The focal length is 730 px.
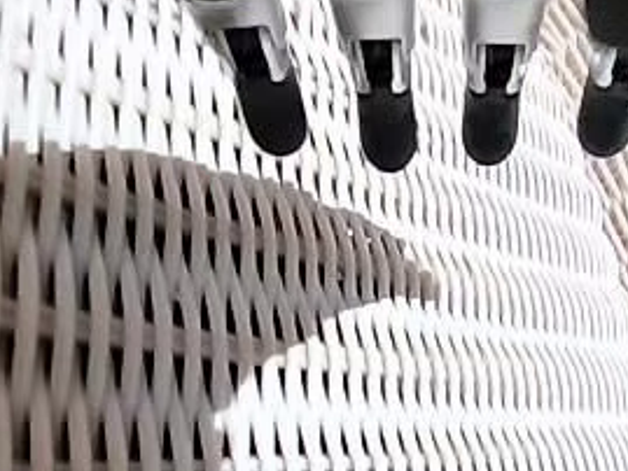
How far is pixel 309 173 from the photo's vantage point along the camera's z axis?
19.0 centimetres

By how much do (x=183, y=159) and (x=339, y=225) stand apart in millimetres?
43

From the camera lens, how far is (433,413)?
17.9 centimetres

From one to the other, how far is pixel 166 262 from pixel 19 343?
0.035 metres

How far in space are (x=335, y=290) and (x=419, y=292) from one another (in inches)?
1.19

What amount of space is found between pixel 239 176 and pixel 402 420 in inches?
2.72

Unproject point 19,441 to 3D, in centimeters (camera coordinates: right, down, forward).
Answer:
(-4.5, 3.2, 11.5)

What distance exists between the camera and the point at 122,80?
0.541 feet

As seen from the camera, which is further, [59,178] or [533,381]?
[533,381]

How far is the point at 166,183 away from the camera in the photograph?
160mm

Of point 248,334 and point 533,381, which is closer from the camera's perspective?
point 248,334

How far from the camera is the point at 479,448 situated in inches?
7.20

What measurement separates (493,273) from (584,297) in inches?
1.83

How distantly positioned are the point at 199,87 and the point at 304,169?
0.100 ft

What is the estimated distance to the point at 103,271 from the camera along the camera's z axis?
0.455ft

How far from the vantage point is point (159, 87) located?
17.1cm

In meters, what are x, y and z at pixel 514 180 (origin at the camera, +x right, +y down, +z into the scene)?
(0.069, -0.019, 0.251)

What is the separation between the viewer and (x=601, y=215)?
0.275 metres

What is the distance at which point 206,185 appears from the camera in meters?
0.167

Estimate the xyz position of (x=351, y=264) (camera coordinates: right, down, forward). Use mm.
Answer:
(9, 7, 184)
